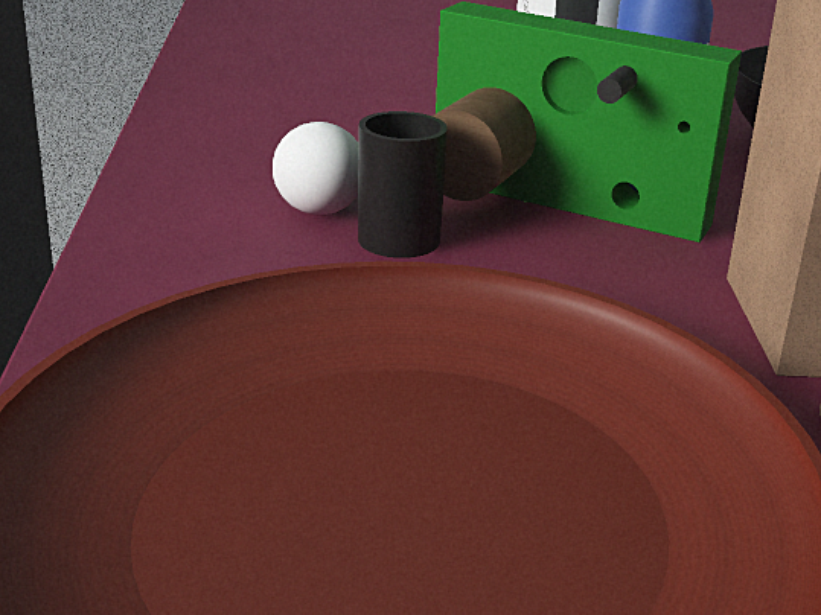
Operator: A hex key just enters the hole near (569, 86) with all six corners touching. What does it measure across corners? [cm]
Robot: 3 centimeters
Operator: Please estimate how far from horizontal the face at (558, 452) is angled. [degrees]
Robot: 0°
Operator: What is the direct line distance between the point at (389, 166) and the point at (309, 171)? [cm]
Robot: 5 centimeters
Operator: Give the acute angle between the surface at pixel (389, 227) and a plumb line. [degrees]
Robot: 1°
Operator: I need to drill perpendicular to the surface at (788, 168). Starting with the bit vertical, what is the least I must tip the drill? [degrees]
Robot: 90°
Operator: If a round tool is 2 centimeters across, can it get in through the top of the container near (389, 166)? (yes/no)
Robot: Yes
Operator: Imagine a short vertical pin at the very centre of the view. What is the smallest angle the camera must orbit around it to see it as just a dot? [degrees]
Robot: 61°
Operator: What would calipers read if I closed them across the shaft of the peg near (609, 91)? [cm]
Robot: 1 centimeter
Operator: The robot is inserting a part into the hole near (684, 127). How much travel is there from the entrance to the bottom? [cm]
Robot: 1 centimeter
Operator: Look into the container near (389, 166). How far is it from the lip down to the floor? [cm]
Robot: 5 centimeters
